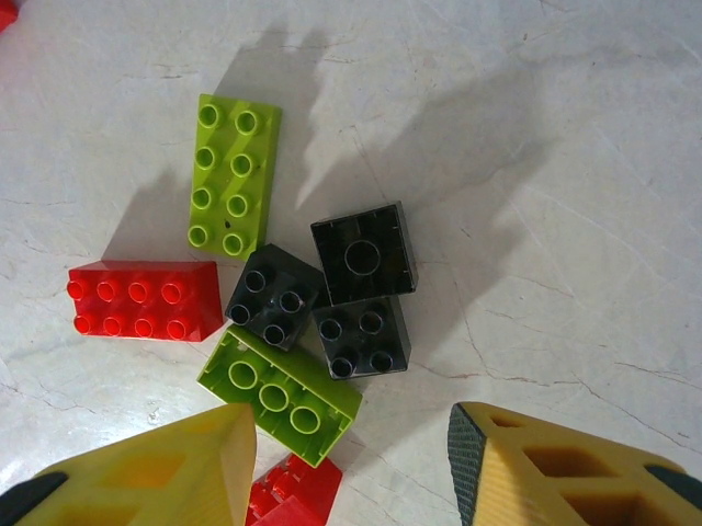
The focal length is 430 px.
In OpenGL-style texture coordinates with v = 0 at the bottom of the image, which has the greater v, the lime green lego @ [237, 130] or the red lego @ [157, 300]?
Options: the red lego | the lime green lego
the lime green lego
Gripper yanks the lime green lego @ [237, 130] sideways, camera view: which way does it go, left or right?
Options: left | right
right
